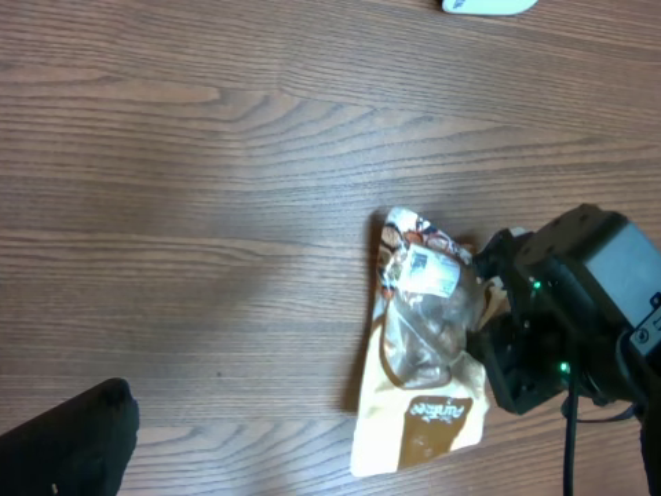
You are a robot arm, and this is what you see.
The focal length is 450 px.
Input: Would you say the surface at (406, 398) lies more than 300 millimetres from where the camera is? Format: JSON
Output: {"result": true}
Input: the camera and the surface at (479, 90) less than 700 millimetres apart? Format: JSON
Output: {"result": true}
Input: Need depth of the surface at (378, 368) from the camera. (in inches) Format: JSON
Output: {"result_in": 15.6}
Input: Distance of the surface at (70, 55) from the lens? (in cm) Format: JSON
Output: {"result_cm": 35.2}
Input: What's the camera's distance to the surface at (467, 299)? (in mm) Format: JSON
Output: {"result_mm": 400}
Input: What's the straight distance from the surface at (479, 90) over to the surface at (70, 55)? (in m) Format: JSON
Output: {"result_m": 0.341}
